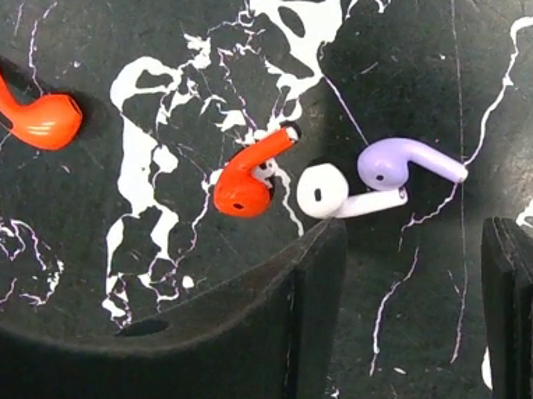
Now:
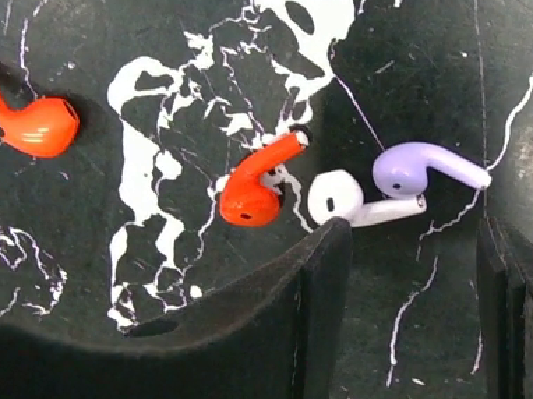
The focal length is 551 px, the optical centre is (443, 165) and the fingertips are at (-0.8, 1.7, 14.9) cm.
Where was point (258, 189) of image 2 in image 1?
[250, 181]
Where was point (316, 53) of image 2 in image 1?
[306, 55]
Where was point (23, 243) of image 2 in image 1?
[22, 234]
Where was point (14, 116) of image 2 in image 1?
[21, 110]
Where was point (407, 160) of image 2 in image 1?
[389, 154]
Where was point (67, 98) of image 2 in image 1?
[72, 95]
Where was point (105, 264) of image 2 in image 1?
[101, 255]
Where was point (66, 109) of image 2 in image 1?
[70, 105]
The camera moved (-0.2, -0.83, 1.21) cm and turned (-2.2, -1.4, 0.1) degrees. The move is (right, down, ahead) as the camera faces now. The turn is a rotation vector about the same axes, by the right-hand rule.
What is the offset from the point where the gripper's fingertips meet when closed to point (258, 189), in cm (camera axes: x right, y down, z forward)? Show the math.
Match in image 1: (250, 181)
Lens distortion: small
With the camera's turn undone = (250, 181) rotated by (2.2, 1.4, -0.1) degrees = (265, 160)
Shift in y = 160 - 189 = -29 px
Pixels from centre = 160 - 165 = -5 px
Depth = (focal length × move down - pixels from centre × move ahead) / shift = (551 × (-0.83) - (-5) × 1.21) / (-29) = (-457.33 - (-6.05)) / (-29) = -451.28 / (-29) = 15.6 cm
Right of the camera = (x - centre x) × depth / focal length = (258 - 443) × 15.6 / 551 = -5.2 cm
Down from the camera = (y - centre y) × depth / focal length = (189 - 165) × 15.6 / 551 = 0.7 cm
Offset = (right, down, depth) - fingertips = (-5.2, 0.7, 15.6) - (-0.8, 1.7, 14.9) = (-4.4, -1.0, 0.7) cm
Between the fingers? maybe
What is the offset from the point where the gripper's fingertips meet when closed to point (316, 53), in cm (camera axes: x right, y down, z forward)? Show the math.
Match in image 1: (306, 55)
Lens distortion: small
With the camera's turn undone = (306, 55) rotated by (2.2, 1.4, -0.1) degrees = (319, 34)
Shift in y = 34 - 53 = -19 px
Pixels from centre = 34 - 165 = -131 px
Depth = (focal length × move down - pixels from centre × move ahead) / shift = (551 × (-0.83) - (-131) × 1.21) / (-19) = (-457.33 - (-158.51)) / (-19) = -298.82 / (-19) = 15.7 cm
Right of the camera = (x - centre x) × depth / focal length = (316 - 443) × 15.7 / 551 = -3.6 cm
Down from the camera = (y - centre y) × depth / focal length = (53 - 165) × 15.7 / 551 = -3.2 cm
Offset = (right, down, depth) - fingertips = (-3.6, -3.2, 15.7) - (-0.8, 1.7, 14.9) = (-2.8, -4.9, 0.8) cm
Between the fingers? no
